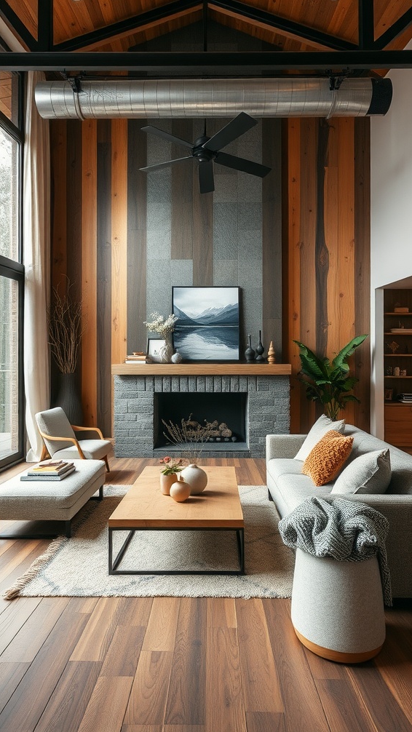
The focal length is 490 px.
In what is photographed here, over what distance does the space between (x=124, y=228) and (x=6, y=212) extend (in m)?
1.55

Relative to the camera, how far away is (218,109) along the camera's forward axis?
16.8 feet

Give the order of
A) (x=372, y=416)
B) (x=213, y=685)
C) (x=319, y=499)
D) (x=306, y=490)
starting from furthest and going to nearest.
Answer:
(x=372, y=416)
(x=306, y=490)
(x=319, y=499)
(x=213, y=685)

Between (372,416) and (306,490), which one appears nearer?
(306,490)

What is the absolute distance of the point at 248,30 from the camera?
6.44 m

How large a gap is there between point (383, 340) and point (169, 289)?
2862 millimetres

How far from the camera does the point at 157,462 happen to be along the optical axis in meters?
5.77

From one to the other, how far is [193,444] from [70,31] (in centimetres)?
503

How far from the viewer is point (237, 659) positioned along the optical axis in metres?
2.06

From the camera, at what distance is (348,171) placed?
261 inches

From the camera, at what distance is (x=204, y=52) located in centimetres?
252

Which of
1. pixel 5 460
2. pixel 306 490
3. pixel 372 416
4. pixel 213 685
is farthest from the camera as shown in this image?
pixel 372 416

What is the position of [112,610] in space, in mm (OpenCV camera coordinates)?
(-464, 1212, 2447)

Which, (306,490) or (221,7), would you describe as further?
(221,7)

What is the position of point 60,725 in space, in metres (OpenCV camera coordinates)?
(-0.50, 1.22, 1.67)

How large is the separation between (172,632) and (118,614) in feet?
1.04

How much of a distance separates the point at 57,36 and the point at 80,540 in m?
5.41

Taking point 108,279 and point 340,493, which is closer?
point 340,493

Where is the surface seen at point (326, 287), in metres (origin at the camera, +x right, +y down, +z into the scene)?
(1.62, -1.05, 6.65)

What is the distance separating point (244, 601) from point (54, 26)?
5.94 meters

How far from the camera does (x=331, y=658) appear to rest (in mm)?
2024

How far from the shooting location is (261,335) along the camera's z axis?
6450 mm

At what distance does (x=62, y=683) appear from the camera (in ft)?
6.22
